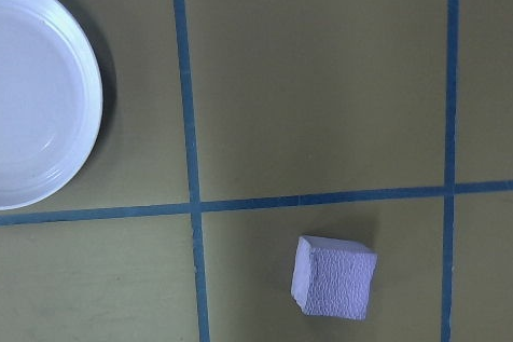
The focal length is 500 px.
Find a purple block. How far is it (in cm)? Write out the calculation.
Position in the image: (336, 279)
Opposite edges: (293, 272), (371, 284)
Size in pixels = √((371 − 293)² + (284 − 272)²) = 79 px
Physical size ≈ 7.3 cm
Distance = focal length × physical size ÷ size in pixels = 500 × 7.3 ÷ 79 = 46.2 cm
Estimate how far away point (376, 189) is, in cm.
47.0
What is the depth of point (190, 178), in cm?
46.6
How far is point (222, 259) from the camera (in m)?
0.481
